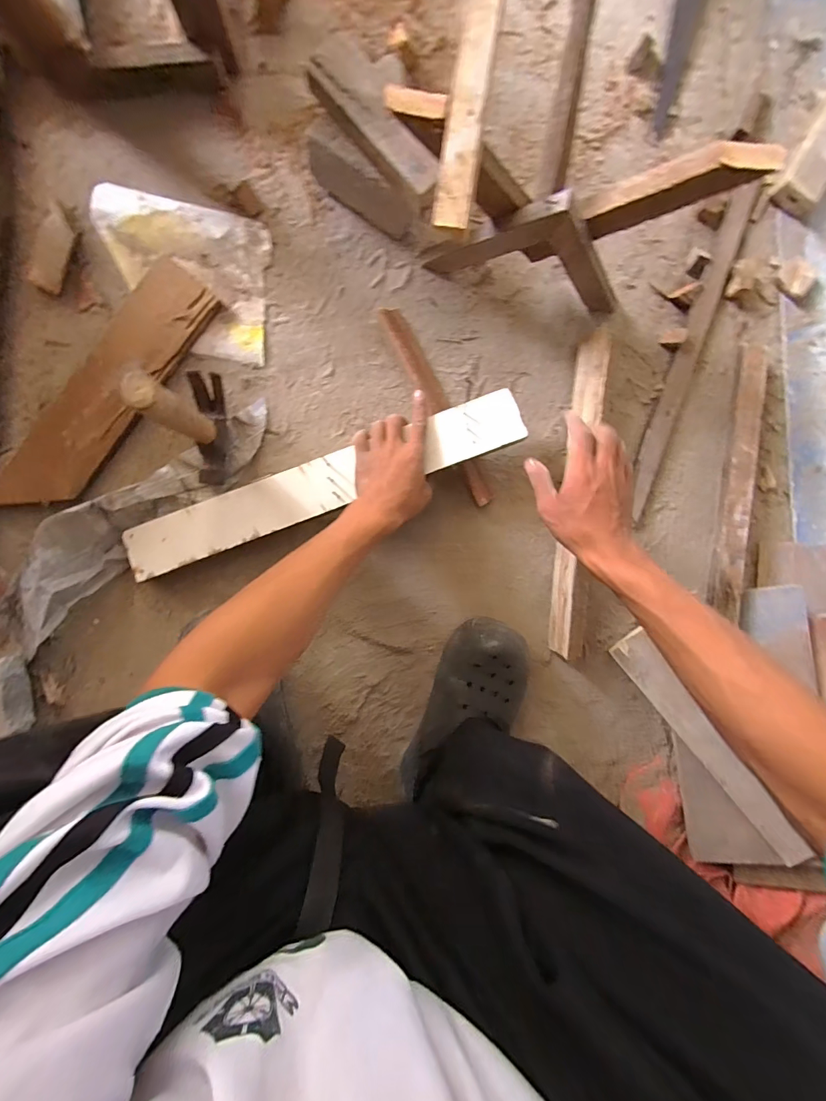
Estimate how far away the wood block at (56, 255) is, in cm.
48.4
